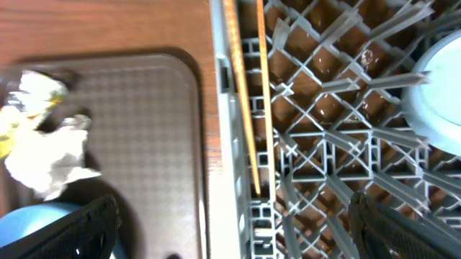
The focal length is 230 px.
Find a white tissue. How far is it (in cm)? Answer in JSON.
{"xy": [44, 162], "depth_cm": 31.0}
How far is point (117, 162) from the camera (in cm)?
32.6
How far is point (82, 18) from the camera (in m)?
0.313
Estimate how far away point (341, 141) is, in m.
0.220
